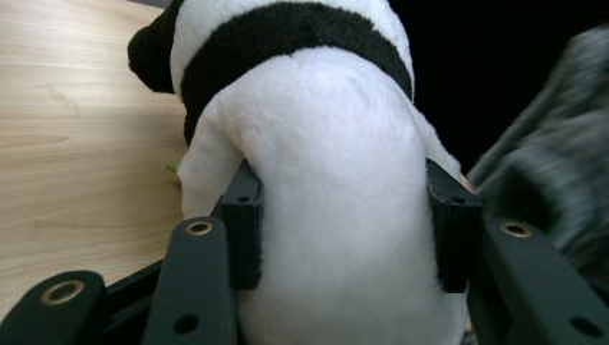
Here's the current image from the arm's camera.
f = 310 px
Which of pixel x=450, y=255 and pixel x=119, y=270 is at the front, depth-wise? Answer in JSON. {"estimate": "pixel x=450, y=255"}
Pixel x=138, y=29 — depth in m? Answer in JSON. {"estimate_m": 0.302}
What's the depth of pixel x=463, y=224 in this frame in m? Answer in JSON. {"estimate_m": 0.074}
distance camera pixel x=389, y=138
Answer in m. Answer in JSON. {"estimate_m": 0.083}
